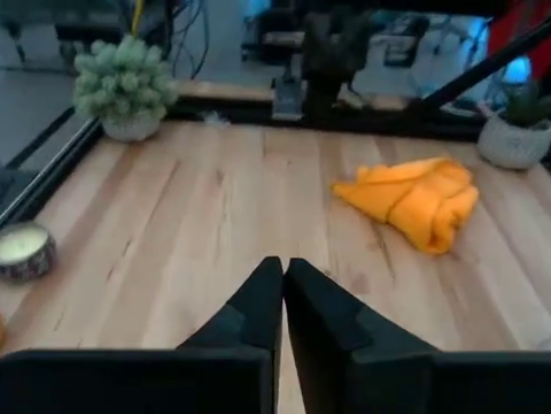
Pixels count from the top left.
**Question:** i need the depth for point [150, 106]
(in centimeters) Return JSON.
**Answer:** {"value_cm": 54.3}

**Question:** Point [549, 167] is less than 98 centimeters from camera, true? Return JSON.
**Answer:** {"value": true}

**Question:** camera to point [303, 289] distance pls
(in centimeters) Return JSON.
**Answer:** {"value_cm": 8.4}

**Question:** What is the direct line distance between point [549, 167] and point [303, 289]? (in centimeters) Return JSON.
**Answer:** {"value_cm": 68.3}

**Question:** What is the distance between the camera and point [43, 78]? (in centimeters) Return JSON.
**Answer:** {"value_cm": 270.6}

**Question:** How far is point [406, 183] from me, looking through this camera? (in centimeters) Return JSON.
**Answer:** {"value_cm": 45.4}

